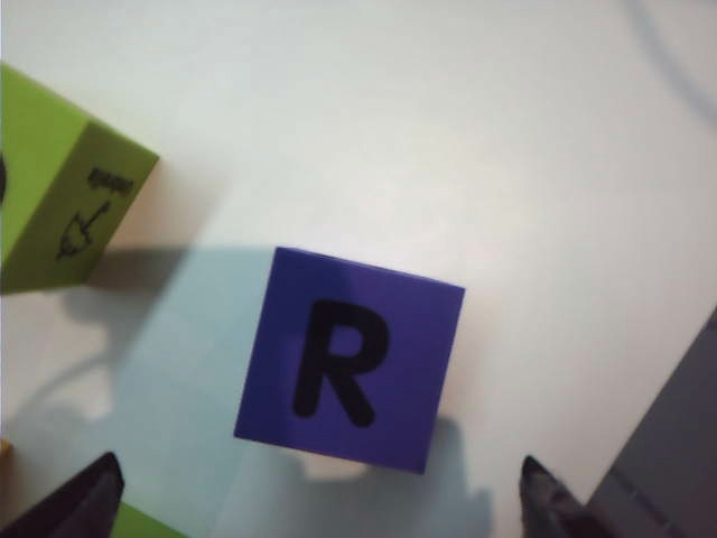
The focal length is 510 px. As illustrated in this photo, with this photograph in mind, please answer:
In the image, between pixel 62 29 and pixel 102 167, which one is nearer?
pixel 102 167

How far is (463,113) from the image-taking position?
0.180 meters

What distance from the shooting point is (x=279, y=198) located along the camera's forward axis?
17.8cm

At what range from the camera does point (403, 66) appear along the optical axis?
17.8 centimetres

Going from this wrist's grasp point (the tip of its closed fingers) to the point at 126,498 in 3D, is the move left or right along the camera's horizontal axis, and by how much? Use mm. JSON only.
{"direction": "left", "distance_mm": 32}

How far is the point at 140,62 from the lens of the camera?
0.572ft

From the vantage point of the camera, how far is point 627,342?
185 mm

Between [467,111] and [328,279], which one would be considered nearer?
[328,279]

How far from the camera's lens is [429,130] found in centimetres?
18.0

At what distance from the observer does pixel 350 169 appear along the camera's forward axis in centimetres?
17.9

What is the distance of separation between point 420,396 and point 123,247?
0.115 m

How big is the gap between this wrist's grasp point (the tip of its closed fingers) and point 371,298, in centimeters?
4.8

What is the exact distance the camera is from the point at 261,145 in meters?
0.177

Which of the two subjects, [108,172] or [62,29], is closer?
[108,172]

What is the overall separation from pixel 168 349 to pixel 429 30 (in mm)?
144

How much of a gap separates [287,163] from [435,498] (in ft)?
0.430

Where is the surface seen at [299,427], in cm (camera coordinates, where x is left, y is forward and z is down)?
(1.8, 13.1, 4.0)

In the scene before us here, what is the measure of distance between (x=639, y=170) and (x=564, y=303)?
54 mm

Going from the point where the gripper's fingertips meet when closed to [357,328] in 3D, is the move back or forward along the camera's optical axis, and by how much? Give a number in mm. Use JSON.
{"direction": "forward", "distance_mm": 35}

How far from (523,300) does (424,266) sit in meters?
0.038

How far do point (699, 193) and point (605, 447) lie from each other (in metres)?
0.098

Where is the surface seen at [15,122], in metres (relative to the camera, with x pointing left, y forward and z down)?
(0.087, 0.125, -0.036)

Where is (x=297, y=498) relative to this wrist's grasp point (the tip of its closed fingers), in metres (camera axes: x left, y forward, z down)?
(0.016, 0.088, 0.044)

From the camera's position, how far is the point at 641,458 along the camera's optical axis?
223 mm

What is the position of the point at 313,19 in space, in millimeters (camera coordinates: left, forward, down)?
(19, 176, -87)
